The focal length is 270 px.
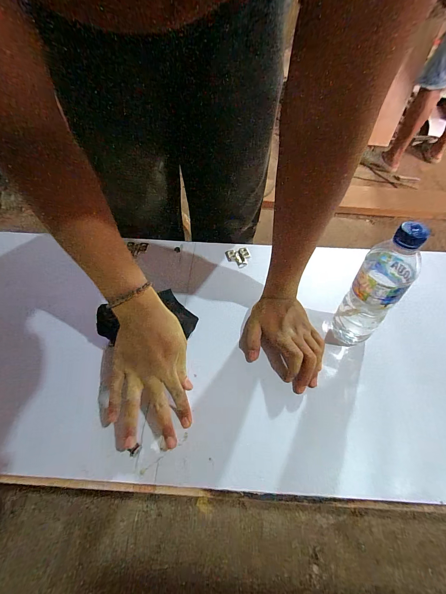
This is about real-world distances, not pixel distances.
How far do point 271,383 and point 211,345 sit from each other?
116 millimetres

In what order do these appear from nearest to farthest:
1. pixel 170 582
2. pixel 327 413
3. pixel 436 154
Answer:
pixel 327 413
pixel 170 582
pixel 436 154

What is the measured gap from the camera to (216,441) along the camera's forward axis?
382mm

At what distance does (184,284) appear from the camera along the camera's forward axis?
0.564m

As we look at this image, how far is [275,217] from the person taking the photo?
403 millimetres

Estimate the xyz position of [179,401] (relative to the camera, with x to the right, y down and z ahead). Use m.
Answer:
(-0.062, 0.151, 0.392)

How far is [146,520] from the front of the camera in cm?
68.5

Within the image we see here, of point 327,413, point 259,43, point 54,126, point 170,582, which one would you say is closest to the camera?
point 54,126

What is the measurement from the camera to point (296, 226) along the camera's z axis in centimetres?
37.6

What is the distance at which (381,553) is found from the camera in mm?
650

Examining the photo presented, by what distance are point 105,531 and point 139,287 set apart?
0.675 metres

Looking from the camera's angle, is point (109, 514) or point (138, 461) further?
point (109, 514)

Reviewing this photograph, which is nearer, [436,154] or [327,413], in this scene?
[327,413]

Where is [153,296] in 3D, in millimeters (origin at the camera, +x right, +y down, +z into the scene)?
(-97, 0, 381)

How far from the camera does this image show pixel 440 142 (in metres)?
2.005

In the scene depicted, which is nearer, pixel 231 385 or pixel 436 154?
pixel 231 385

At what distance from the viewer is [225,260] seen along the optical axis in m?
0.604

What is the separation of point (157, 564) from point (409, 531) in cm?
61.8

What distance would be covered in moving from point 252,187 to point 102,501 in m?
0.858

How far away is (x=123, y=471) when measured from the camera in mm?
357

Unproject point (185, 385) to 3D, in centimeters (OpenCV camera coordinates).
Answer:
(-5.4, 12.9, 39.5)

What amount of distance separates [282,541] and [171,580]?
27.1 cm

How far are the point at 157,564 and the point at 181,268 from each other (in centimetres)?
69.2
